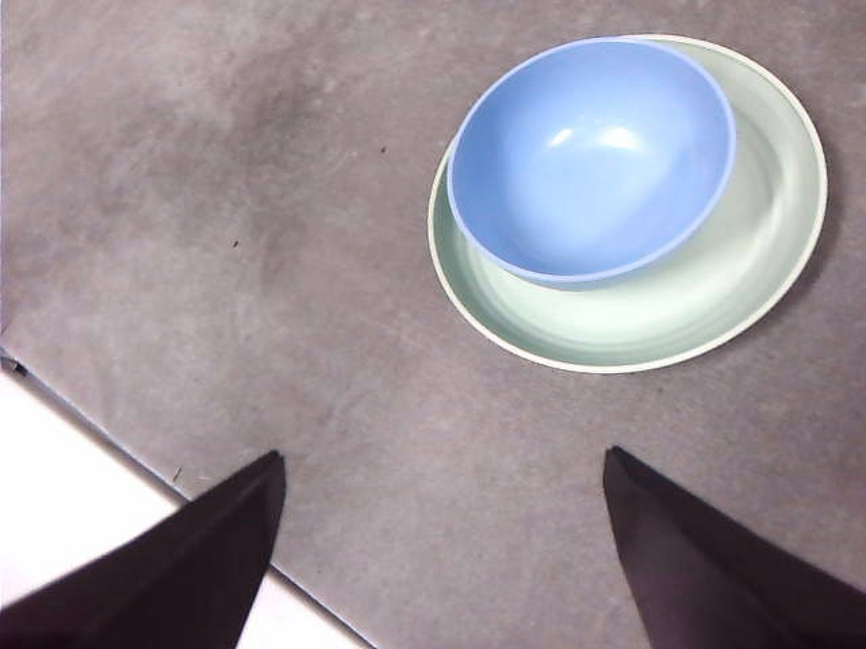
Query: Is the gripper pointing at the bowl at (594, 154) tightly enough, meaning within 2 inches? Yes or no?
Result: no
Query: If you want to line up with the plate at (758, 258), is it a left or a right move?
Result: right
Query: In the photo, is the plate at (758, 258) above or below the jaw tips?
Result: In the photo, the plate at (758, 258) is above the jaw tips.
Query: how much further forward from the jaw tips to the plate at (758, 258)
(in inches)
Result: Around 7 inches forward.
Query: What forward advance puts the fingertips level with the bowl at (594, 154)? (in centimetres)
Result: Roughly 27 centimetres.
